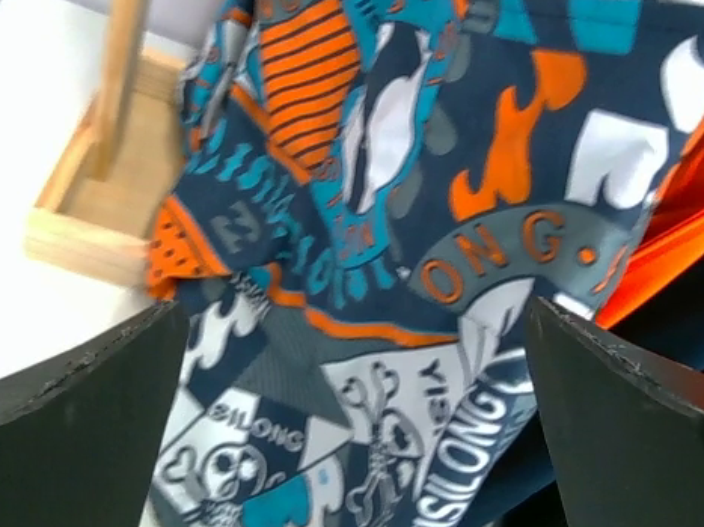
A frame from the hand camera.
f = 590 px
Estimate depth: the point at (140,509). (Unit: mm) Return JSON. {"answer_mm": 122}
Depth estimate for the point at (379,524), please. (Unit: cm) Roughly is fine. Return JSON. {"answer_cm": 25}
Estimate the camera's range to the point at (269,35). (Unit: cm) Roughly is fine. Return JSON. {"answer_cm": 37}
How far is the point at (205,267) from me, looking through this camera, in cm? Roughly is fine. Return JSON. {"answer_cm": 41}
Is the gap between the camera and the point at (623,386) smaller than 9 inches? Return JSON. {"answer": true}
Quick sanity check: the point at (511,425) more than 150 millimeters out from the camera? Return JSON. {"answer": true}
